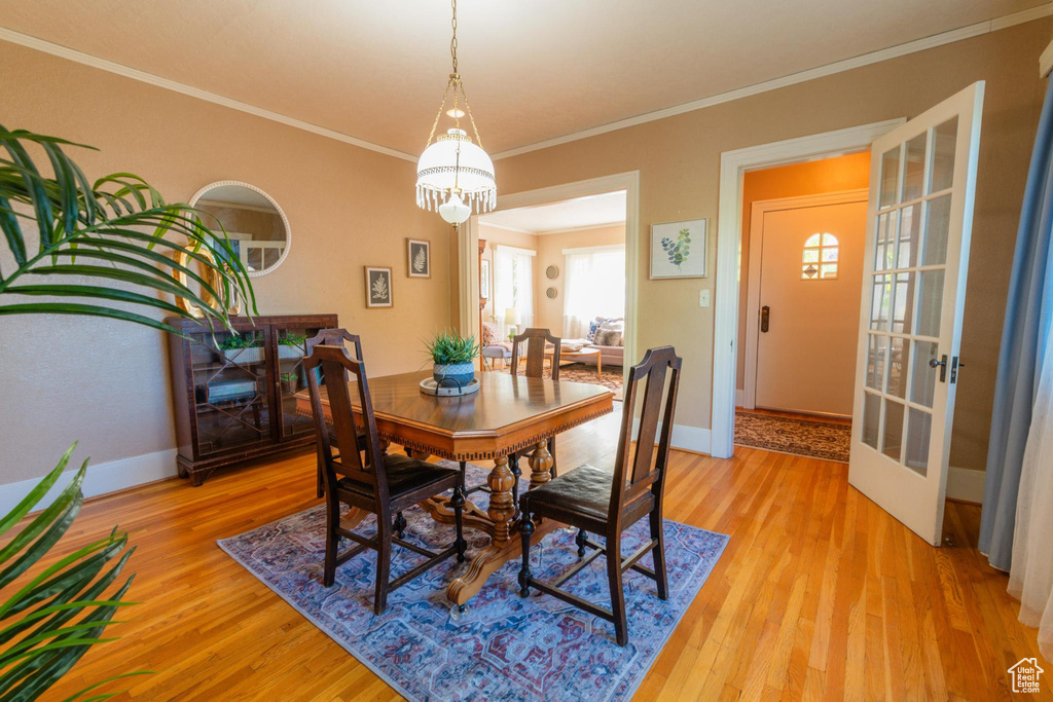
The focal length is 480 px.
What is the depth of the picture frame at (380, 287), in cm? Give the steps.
Opposite edges: (378, 267), (379, 308)
Actual size ~ 34.7 cm
Apparent size = sqrt((379 - 378)**2 + (308 - 267)**2) = 41 px
Depth = focal length * actual size / apparent size = 480 * 34.7 / 41 = 406.2 cm
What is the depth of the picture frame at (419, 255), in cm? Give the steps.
Opposite edges: (418, 239), (418, 278)
Actual size ~ 35.5 cm
Apparent size = 278 - 239 = 39 px
Depth = focal length * actual size / apparent size = 480 * 35.5 / 39 = 436.9 cm
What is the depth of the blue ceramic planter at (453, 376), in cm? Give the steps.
Opposite edges: (432, 377), (474, 374)
Actual size ~ 18.7 cm
Apparent size = sqrt((474 - 432)**2 + (377 - 374)**2) = 42 px
Depth = focal length * actual size / apparent size = 480 * 18.7 / 42 = 213.7 cm
